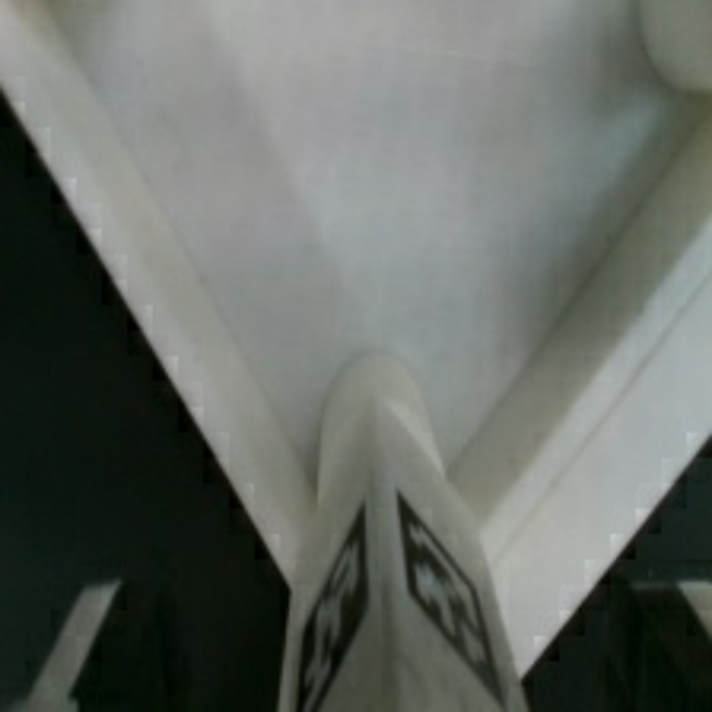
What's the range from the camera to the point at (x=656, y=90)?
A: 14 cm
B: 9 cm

A

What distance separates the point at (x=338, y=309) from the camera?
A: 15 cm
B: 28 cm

A

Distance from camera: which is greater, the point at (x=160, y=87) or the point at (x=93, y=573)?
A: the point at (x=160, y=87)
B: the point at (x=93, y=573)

B

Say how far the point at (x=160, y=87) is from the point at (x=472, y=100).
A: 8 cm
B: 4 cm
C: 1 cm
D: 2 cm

A

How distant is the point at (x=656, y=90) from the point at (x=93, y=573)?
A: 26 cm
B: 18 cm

B

